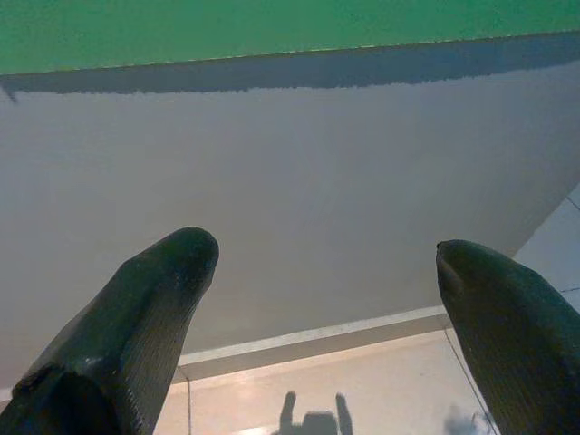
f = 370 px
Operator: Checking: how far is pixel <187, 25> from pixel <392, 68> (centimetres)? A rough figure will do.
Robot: 15 centimetres
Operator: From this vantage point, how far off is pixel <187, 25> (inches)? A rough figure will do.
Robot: 9 inches
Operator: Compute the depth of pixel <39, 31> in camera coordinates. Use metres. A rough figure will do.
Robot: 0.20 metres
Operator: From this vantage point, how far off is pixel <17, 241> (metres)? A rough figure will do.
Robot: 0.34 metres
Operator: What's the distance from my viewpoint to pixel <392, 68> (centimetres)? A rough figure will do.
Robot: 27 centimetres
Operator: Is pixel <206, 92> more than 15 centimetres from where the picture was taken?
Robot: Yes
